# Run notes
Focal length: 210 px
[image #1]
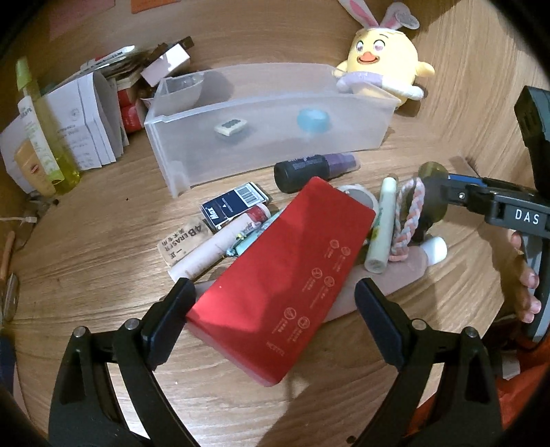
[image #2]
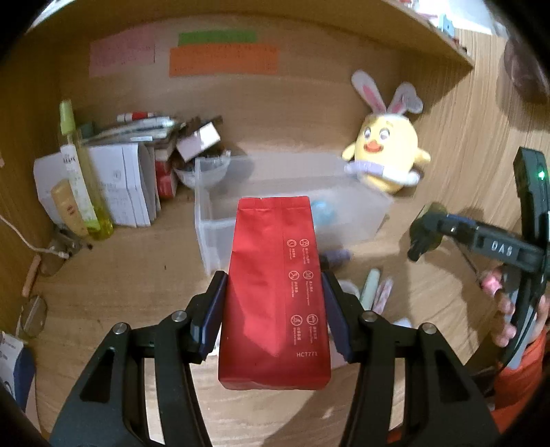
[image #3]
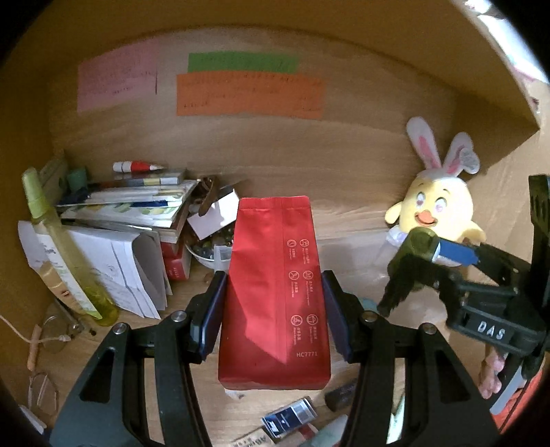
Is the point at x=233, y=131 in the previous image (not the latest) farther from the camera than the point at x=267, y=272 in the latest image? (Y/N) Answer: Y.
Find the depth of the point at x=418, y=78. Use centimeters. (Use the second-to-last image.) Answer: 31.9
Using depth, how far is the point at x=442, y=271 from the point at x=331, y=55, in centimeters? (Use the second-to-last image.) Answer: 46.3
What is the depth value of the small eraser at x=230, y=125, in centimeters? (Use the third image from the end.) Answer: 14.9
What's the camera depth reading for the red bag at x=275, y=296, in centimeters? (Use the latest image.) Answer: 10.6
